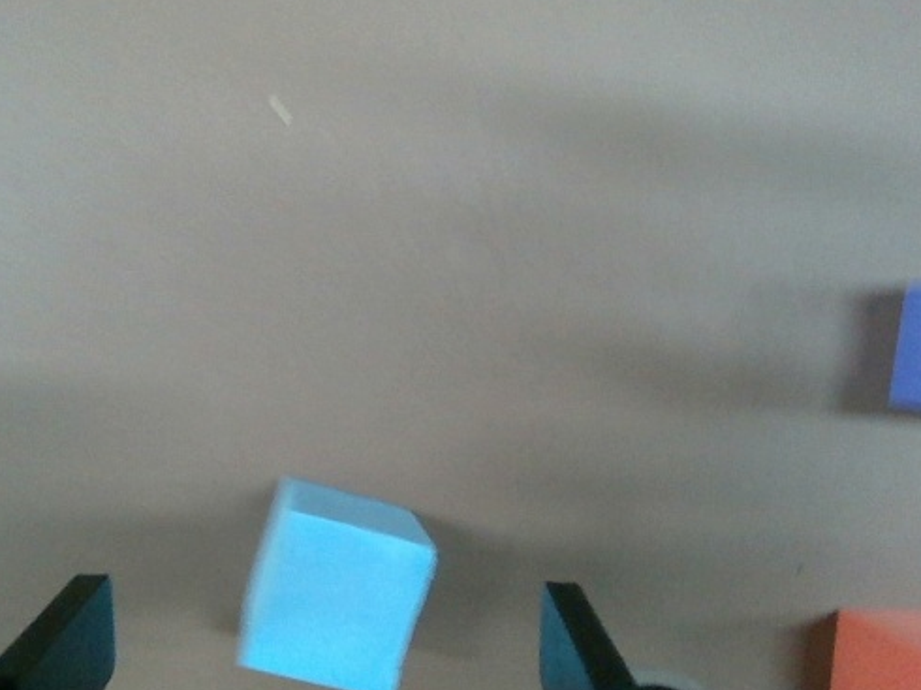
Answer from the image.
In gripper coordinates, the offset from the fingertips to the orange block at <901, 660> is 9.2 inches right, 3.2 inches down and 5.4 inches forward.
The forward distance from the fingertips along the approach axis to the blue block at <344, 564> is 3.7 inches.
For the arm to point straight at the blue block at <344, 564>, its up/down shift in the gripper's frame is 0.9 inches down.
